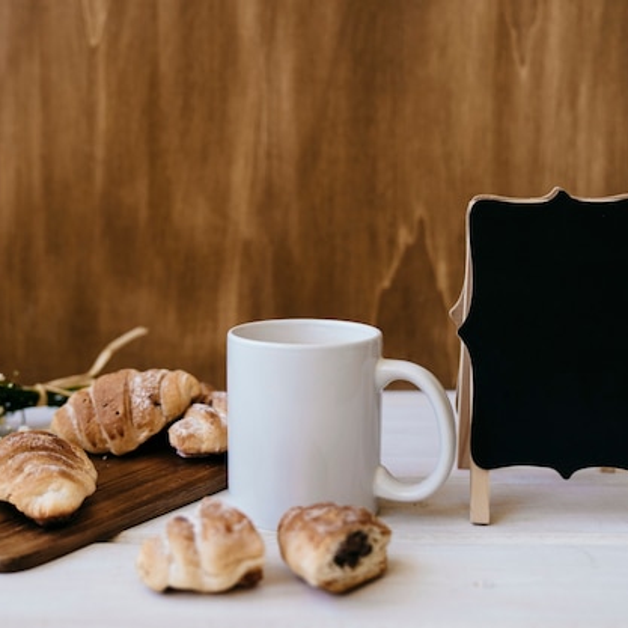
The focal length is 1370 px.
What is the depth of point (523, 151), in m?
1.007
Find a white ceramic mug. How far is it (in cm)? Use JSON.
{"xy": [318, 416], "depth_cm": 70.6}
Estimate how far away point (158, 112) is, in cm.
101.7
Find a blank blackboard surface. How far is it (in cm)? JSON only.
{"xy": [563, 335], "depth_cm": 71.2}
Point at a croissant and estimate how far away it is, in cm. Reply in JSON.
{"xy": [124, 408], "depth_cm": 82.8}
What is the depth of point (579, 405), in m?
0.715
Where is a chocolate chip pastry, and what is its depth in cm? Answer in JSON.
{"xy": [333, 545], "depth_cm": 63.5}
